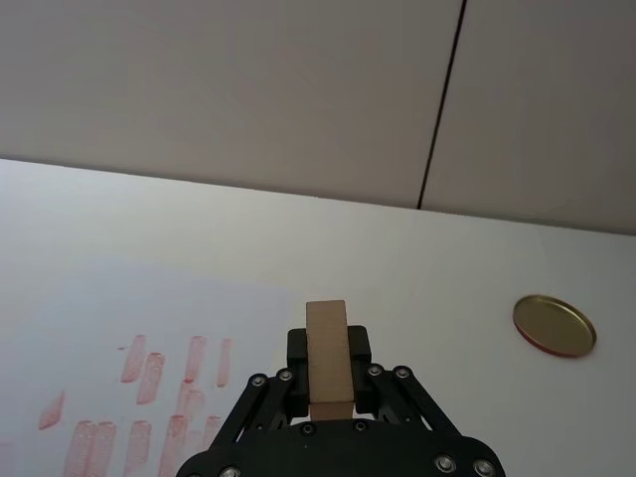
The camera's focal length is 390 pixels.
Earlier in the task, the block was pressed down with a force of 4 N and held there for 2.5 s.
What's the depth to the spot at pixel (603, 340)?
About 34.3 cm

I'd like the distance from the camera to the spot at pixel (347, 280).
About 38.3 cm

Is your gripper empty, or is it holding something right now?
Your gripper is holding a tan wooden block.

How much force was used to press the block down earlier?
The block was pressed down with a force of 4 N.

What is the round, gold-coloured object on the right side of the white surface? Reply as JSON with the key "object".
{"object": "lid"}

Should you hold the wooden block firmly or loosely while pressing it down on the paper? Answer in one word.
Firmly

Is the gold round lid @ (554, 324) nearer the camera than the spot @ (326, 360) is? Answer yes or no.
No

